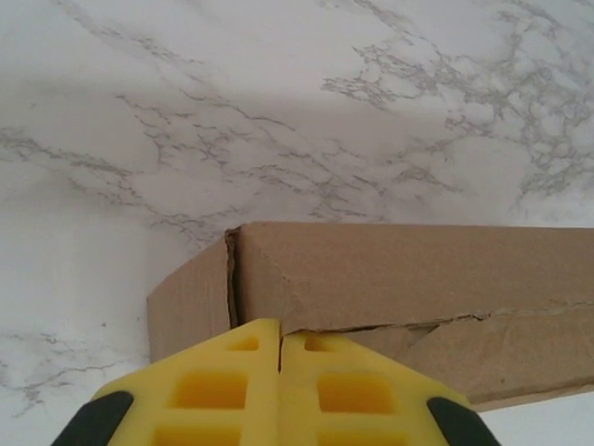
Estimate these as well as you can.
Relative to the camera, the spot at (267, 160) sits at a depth of 316 mm.
The estimated distance from the spot at (267, 160) to the spot at (456, 75) is 220 mm.
From the lens, the spot at (79, 385) is about 232 mm away.
The direct distance between the spot at (473, 184) and the spot at (499, 104) works out to 102 mm.
Depth comparison of the spot at (119, 334) and the spot at (473, 184): the farther is the spot at (473, 184).
The distance from the camera to the spot at (499, 104) is 436 mm.
Comparing the spot at (525, 21) with the spot at (456, 75), the object at greater depth is the spot at (525, 21).
